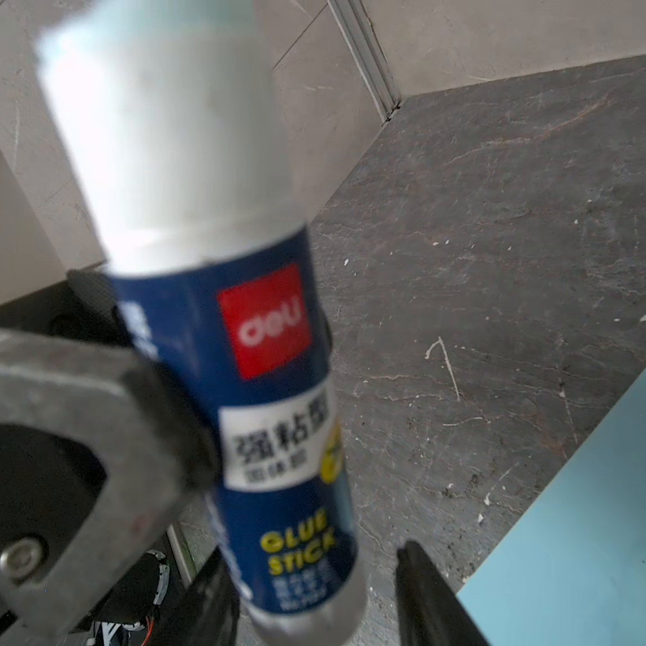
<question>Do I correct left or right to get aligned with the glue stick?</question>
<answer>left</answer>
